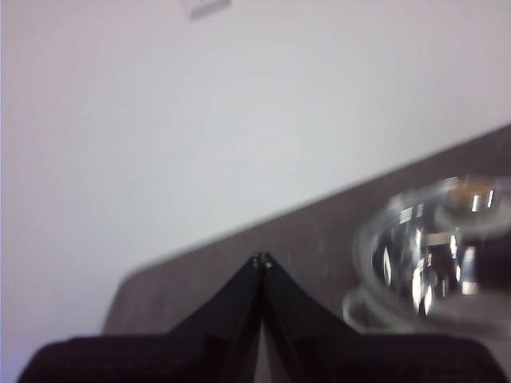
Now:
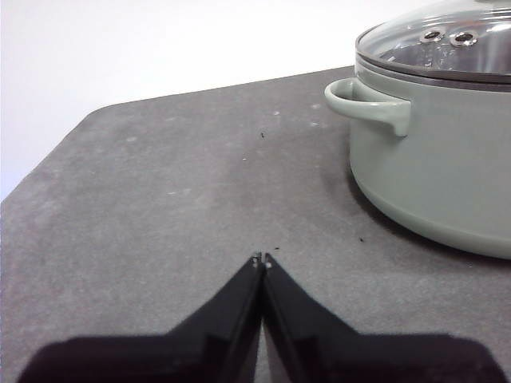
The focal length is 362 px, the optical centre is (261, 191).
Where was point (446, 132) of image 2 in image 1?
hidden
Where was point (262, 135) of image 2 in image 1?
hidden
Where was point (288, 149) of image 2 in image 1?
hidden
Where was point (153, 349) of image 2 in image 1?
on the gripper
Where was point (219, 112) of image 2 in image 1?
hidden
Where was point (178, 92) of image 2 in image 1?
[195, 251]
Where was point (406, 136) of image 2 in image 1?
hidden
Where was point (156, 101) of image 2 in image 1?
[179, 266]
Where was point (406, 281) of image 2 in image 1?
out of view
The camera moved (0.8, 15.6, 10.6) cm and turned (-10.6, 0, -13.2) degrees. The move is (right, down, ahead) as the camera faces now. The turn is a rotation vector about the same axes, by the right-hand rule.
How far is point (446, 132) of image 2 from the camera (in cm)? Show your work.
Match in image 1: hidden, so can't triangulate
Depth by eye ≈ 22.8 cm
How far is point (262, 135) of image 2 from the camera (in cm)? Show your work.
Match in image 1: hidden, so can't triangulate
Depth by eye ≈ 52.6 cm
